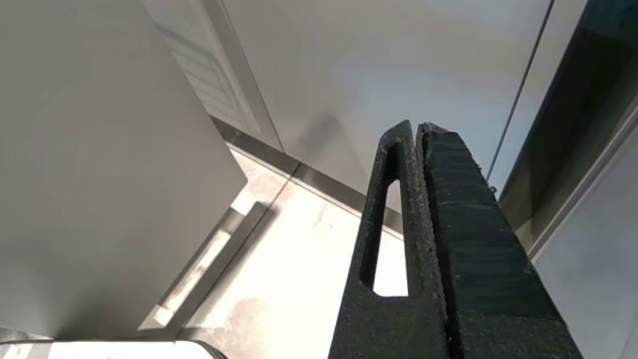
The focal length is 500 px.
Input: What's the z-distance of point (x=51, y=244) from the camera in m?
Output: Approx. 0.523 metres
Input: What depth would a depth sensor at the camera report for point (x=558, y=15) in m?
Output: Approx. 0.309 metres
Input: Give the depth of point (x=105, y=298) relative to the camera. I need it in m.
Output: Approx. 0.650 metres
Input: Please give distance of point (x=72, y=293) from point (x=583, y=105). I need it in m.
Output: Approx. 0.550 metres
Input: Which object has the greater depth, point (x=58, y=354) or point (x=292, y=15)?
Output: Point (x=58, y=354)
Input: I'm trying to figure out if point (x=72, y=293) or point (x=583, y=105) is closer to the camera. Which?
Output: Point (x=583, y=105)
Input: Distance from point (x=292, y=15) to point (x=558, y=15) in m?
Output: Approx. 0.251 metres
